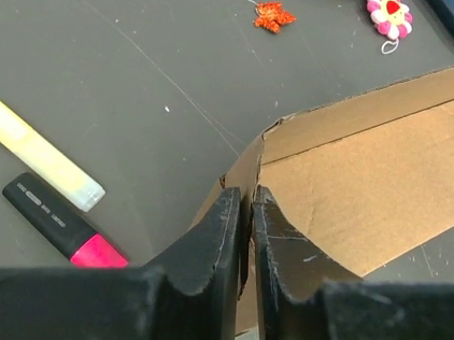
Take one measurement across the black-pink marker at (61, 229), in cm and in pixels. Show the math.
True size ~ 2.6 cm
Edge pixels: (51, 242), (76, 214)
Apparent size = sqrt((76 - 51)**2 + (242 - 214)**2) = 38 px
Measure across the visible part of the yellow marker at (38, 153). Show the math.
True size ~ 2.3 cm
Edge pixels: (28, 166), (48, 142)
Apparent size = sqrt((48 - 28)**2 + (166 - 142)**2) = 31 px
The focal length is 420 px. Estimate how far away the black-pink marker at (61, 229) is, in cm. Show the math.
Distance from the camera = focal length * true size / apparent size = 420 * 2.6 / 38 = 28.7 cm
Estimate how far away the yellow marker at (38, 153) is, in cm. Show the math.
Distance from the camera = focal length * true size / apparent size = 420 * 2.3 / 31 = 31.2 cm
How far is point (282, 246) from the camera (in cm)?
9.1
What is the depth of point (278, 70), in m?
0.451
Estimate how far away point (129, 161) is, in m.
0.356
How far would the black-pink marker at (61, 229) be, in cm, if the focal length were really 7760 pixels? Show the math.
Distance from the camera = focal length * true size / apparent size = 7760 * 2.6 / 38 = 530.9 cm
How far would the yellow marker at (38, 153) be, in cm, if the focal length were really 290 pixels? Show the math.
Distance from the camera = focal length * true size / apparent size = 290 * 2.3 / 31 = 21.5 cm
